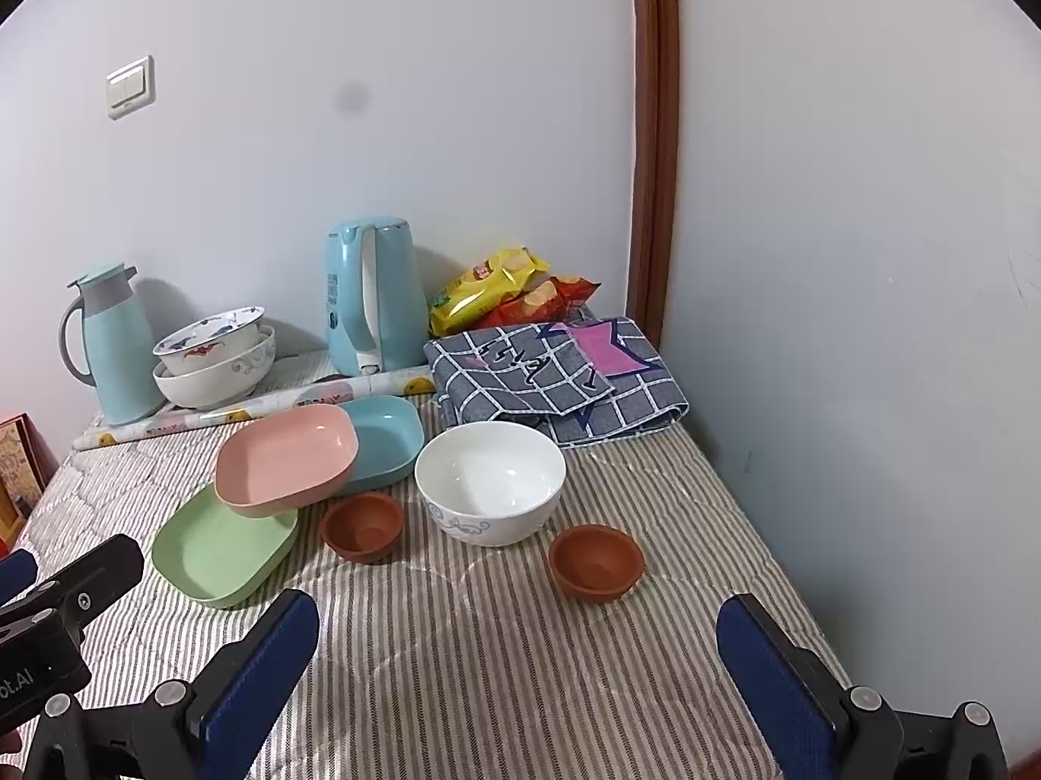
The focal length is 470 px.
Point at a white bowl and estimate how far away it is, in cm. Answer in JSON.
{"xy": [490, 482], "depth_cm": 42.2}
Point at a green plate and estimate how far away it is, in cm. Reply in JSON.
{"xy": [214, 554], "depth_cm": 36.6}
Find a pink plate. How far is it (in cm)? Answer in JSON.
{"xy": [287, 461], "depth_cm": 42.5}
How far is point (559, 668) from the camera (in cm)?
30.2
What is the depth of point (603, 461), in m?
0.478
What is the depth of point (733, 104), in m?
0.418
